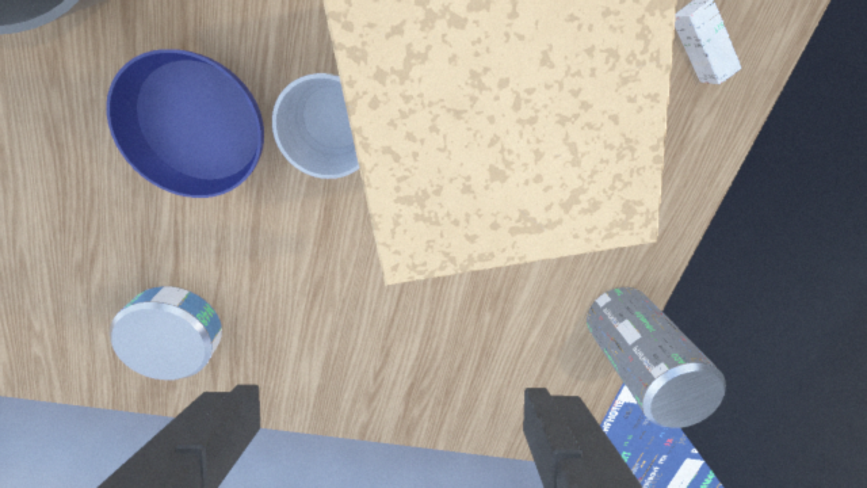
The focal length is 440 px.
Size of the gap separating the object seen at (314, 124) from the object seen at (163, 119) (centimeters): 1.7 centimetres
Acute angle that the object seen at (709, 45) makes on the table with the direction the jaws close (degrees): 52 deg
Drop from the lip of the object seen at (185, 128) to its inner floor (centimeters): 2.5 centimetres
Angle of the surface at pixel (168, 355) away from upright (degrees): 90 deg
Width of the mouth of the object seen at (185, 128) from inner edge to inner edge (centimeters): 10.1 centimetres
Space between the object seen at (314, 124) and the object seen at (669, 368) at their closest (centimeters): 26.5 centimetres
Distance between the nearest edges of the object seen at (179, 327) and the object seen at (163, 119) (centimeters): 10.1 centimetres
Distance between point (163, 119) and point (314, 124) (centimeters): 11.5 centimetres
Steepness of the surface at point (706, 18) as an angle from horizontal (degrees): 0 deg
